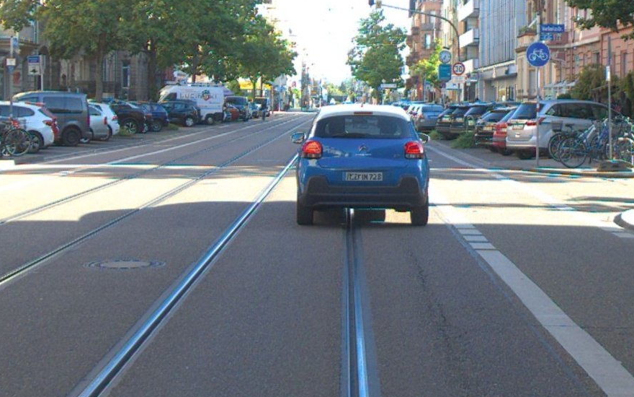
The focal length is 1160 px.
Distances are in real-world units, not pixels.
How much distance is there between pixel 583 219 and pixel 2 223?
25.4 feet

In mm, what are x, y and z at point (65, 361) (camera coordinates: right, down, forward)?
(-1494, 914, 7105)

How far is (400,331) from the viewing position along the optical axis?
8.02m

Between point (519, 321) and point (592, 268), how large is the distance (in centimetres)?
303

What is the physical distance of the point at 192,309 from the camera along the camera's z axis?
29.0 ft

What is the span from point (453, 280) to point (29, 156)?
22.7 metres

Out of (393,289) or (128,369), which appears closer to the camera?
(128,369)

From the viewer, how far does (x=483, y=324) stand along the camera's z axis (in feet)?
27.1

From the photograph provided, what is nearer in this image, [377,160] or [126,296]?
[126,296]

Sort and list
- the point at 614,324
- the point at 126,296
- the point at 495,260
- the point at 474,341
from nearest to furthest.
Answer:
1. the point at 474,341
2. the point at 614,324
3. the point at 126,296
4. the point at 495,260

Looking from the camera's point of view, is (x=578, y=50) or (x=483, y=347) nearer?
(x=483, y=347)

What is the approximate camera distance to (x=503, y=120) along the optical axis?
35590 millimetres

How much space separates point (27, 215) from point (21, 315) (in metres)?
7.84

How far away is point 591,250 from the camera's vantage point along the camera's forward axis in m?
12.4

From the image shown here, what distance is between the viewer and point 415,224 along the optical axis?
1502cm

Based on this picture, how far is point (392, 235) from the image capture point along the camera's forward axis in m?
13.8

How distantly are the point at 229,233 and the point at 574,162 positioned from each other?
1573cm

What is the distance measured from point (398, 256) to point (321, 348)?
4362 millimetres

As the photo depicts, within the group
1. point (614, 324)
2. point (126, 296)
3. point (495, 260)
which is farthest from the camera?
point (495, 260)

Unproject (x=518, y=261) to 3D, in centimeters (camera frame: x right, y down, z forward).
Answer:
(197, 58, 1135)

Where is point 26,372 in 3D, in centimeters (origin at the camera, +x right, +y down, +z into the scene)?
(-165, 94, 682)

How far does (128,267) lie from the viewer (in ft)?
36.7

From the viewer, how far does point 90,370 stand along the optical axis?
688 centimetres
